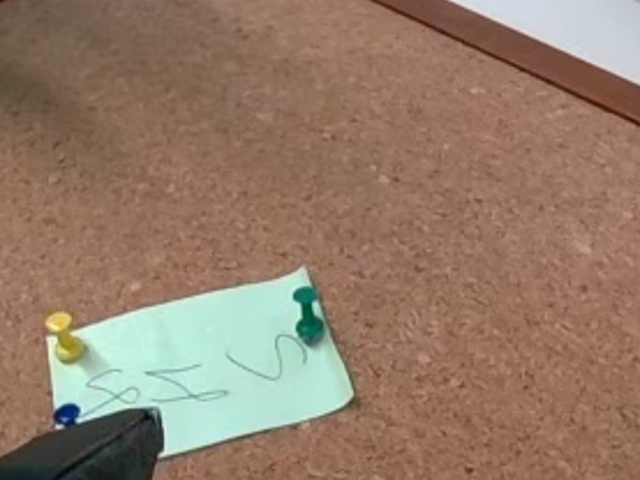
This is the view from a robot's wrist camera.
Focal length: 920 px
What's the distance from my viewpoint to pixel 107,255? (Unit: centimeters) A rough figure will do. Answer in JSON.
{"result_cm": 28}
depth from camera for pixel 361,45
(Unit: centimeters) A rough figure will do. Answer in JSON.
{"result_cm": 35}
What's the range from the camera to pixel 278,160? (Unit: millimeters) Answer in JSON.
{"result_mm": 306}
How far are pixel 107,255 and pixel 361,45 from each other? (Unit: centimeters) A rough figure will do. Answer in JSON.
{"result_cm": 13}
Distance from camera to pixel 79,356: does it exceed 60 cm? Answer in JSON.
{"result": false}
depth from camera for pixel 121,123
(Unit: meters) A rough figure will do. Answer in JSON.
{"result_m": 0.33}
